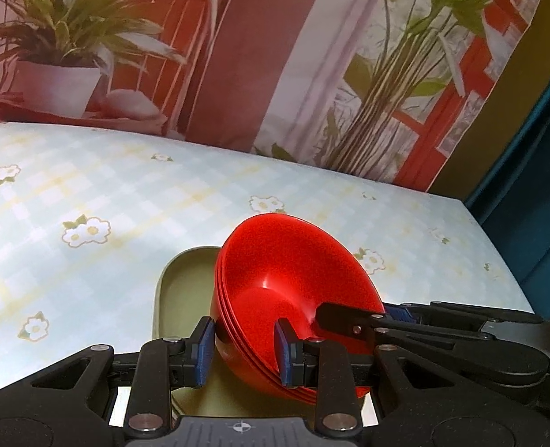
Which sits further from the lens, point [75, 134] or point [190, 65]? point [190, 65]
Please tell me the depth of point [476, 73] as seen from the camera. approximately 48.3cm
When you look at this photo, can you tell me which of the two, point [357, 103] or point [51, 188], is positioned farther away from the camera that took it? point [357, 103]
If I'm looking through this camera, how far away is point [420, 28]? approximately 41.9cm
